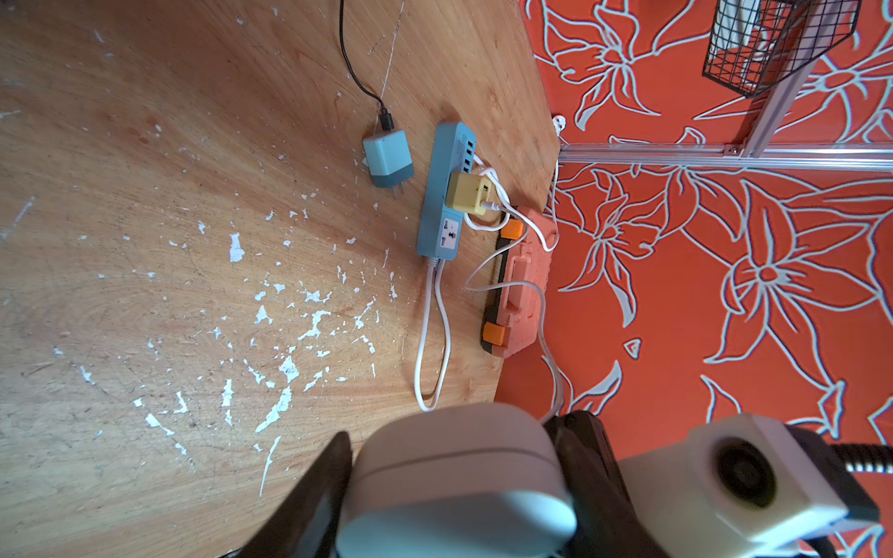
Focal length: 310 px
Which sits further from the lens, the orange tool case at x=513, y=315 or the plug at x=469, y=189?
orange tool case
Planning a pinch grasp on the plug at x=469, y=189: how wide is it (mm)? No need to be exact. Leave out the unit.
49
